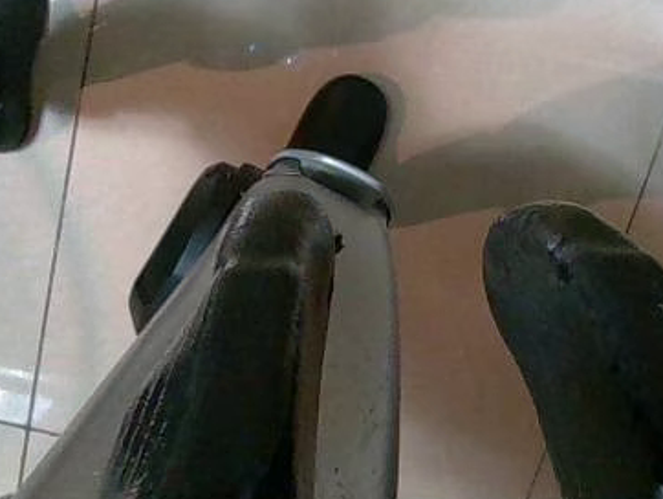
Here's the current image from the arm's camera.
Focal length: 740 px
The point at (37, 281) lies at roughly 67.5 cm from the camera.
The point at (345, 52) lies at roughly 59.3 cm from the camera.
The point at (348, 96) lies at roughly 59.9 cm from the camera.
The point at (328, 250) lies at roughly 9.3 cm from the camera.
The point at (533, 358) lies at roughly 9.2 cm from the camera.
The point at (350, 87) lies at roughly 60.1 cm from the camera.
